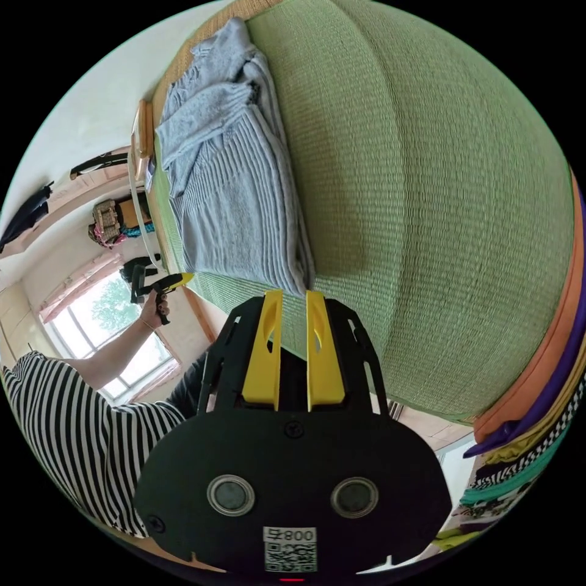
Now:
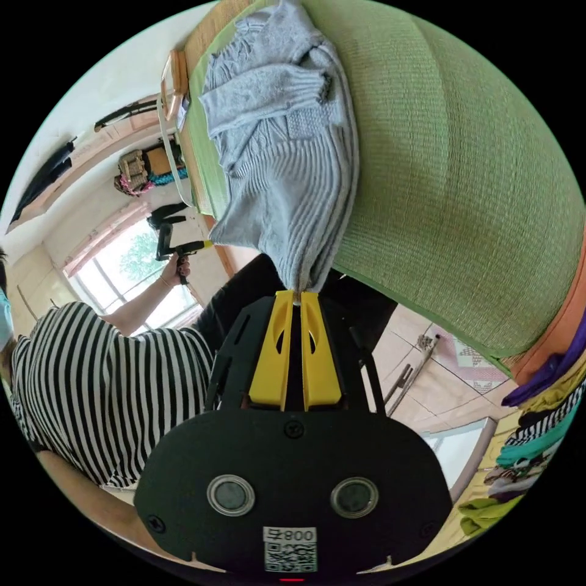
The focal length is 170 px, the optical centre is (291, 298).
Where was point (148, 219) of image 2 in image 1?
[121, 271]
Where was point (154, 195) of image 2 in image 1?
[126, 246]
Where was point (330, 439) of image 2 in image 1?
on the gripper
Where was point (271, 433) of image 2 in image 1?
on the gripper
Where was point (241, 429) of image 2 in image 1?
on the gripper
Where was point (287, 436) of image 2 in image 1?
on the gripper
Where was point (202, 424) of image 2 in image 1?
on the gripper
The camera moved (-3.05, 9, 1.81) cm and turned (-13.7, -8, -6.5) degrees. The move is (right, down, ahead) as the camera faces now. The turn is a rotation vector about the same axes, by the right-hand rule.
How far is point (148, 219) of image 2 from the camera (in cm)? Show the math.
Match in image 1: (121, 271)
Lens distortion: too large to triangulate
Estimated depth ≈ 195.0 cm
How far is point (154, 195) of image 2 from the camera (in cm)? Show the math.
Match in image 1: (126, 246)
Lens distortion: too large to triangulate
Estimated depth ≈ 184.0 cm
